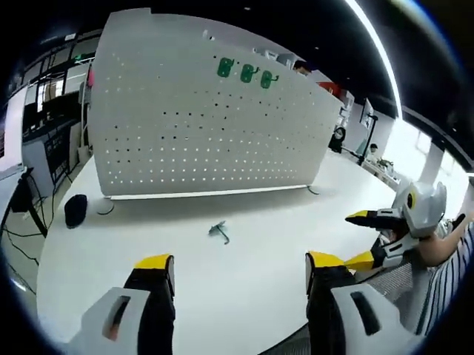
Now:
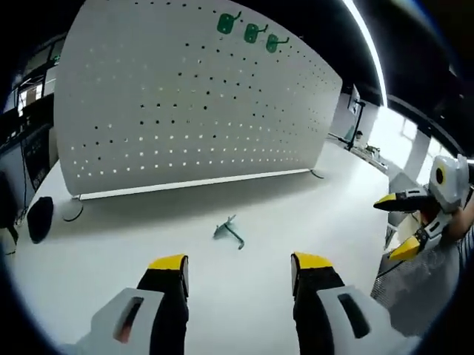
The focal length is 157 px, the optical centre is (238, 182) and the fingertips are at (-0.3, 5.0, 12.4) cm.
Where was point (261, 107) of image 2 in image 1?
[257, 136]
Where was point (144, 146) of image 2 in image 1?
[164, 165]
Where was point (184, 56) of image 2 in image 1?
[191, 99]
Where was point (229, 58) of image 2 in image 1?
[228, 97]
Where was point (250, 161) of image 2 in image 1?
[247, 179]
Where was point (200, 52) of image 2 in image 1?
[203, 95]
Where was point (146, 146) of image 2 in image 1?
[165, 166]
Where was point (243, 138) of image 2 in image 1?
[241, 161]
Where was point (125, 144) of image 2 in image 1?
[149, 163]
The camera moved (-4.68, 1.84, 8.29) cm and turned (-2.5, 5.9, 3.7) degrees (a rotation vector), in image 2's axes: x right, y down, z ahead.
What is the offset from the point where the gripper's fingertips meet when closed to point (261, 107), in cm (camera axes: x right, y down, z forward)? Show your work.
Same point in image 1: (257, 136)
Lens distortion: too large to triangulate
Depth ≈ 28.8 cm
Right of the camera ≈ 4.7 cm
Down from the camera ≈ -15.0 cm
Offset = (right, down, depth) - fingertips = (4.7, -15.0, 28.8) - (-0.3, 5.0, 12.4) = (5.0, -20.0, 16.4) cm
Between the fingers? no
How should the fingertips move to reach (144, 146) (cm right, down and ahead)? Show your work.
Same point in image 1: (164, 165)
Lens distortion: too large to triangulate
Depth ≈ 21.4 cm
Right of the camera ≈ -14.9 cm
Down from the camera ≈ -5.8 cm
Offset = (right, down, depth) - fingertips = (-14.9, -5.8, 21.4) - (-0.3, 5.0, 12.4) = (-14.6, -10.8, 9.0) cm
Between the fingers? no
